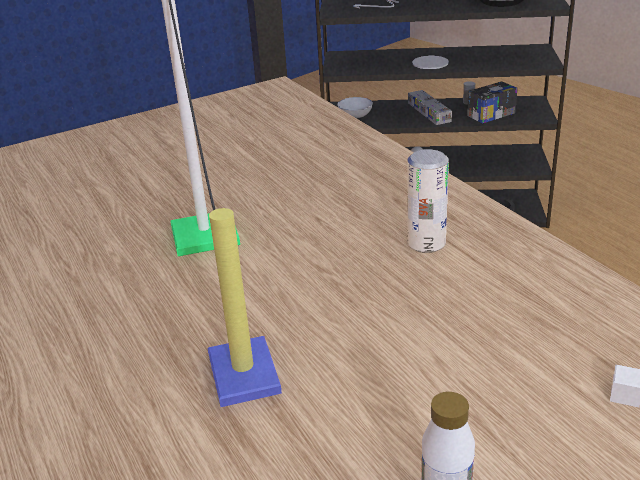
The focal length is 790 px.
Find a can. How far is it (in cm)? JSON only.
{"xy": [427, 200], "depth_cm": 102.2}
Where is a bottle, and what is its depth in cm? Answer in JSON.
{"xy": [448, 440], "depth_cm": 63.0}
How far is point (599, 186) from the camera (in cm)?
254.6
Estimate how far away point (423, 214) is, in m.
1.03
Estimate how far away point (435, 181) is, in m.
1.01
